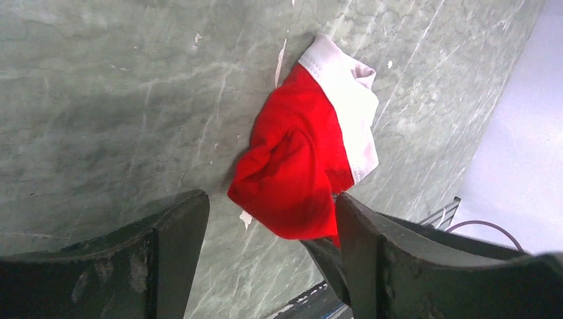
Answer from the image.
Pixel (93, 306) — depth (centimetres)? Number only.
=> 6.2
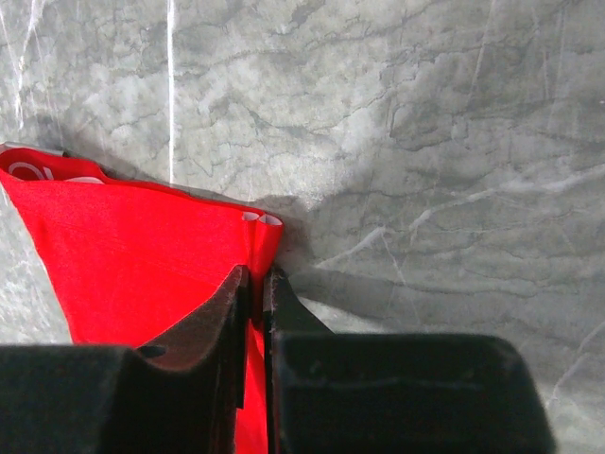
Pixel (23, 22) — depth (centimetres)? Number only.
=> 16.5
